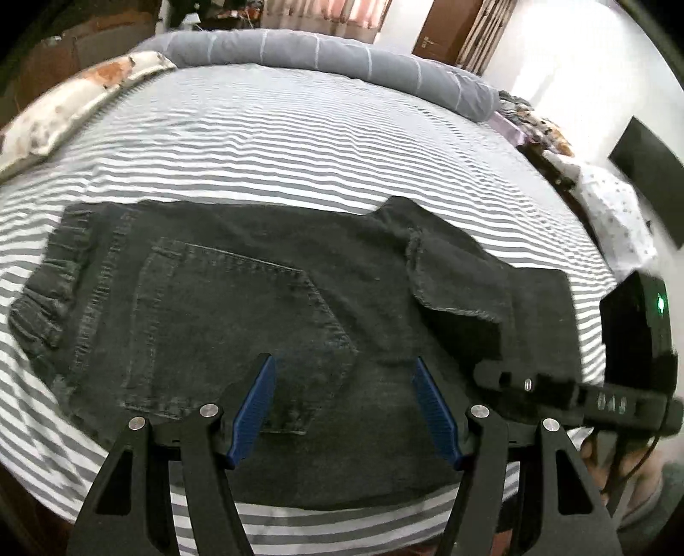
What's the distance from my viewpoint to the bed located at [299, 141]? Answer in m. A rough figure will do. 0.30 m
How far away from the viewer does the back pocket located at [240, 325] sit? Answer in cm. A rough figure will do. 15 cm
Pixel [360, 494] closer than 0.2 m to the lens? yes
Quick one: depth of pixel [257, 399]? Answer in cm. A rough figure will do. 9 cm
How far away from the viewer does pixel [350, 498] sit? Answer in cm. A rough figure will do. 11 cm
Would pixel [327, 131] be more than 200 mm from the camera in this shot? yes
